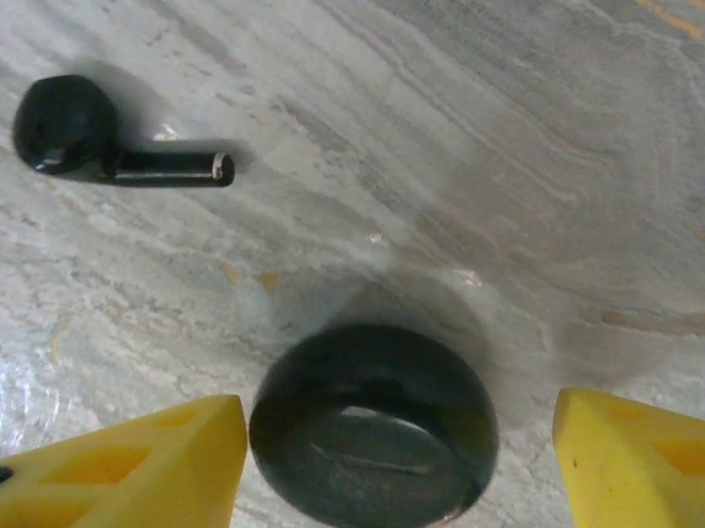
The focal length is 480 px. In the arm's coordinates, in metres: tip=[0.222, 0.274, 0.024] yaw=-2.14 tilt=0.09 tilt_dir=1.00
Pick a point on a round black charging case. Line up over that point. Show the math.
Round black charging case: pixel (374, 424)
Spot straight below the gripper: (399, 415)
Error right in the image: about -0.004 m
Error up in the image: about 0.008 m
Image right, in the arm's axes = (cos(yaw), sin(yaw)) = (cos(-2.14), sin(-2.14)) = (-0.539, -0.842)
Image up, in the arm's axes = (-sin(yaw), cos(yaw)) = (0.842, -0.539)
Move = error right * image right + error up * image up = -0.004 * (-0.539, -0.842) + 0.008 * (0.842, -0.539) = (0.009, -0.001) m
Target = tip + move = (0.222, 0.274) + (0.009, -0.001) = (0.231, 0.273) m
Distance to move = sqrt(0.009^2 + (-0.001)^2) = 0.009 m
Already lined up (within 0.02 m)? 0.009 < 0.02, so yes
